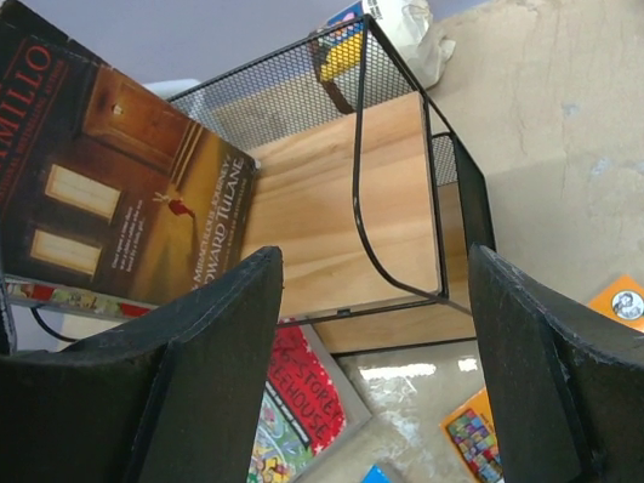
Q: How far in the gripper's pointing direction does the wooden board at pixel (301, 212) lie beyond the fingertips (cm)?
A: Approx. 14.1 centimeters.
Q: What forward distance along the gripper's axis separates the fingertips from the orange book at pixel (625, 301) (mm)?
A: 92 millimeters or so.
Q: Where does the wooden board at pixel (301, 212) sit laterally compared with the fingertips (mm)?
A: Roughly 56 millimeters to the left.
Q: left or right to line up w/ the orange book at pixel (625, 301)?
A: Confirmed: right.
